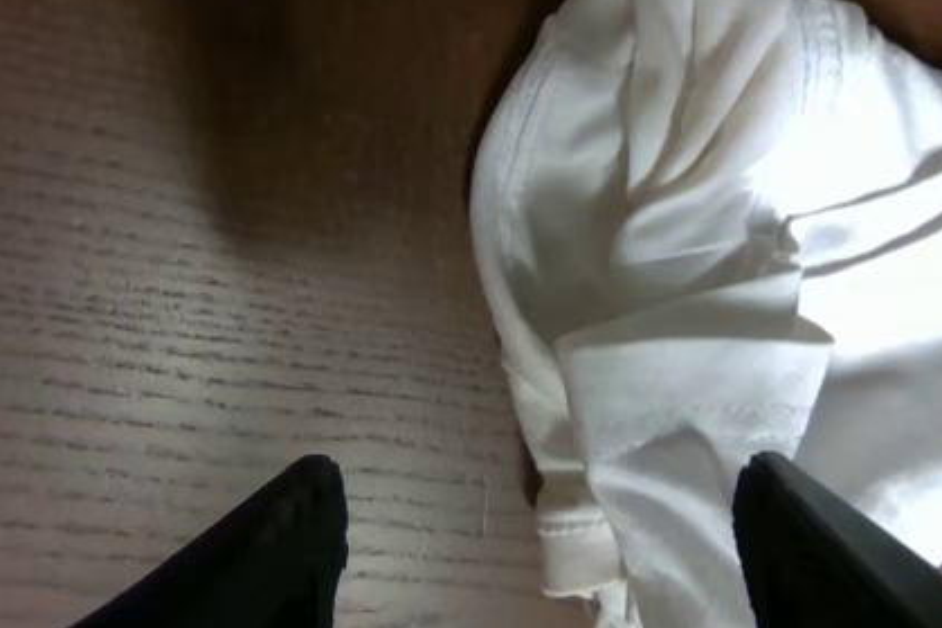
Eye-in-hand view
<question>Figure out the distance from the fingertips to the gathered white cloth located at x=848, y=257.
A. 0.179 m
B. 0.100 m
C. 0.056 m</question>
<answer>B</answer>
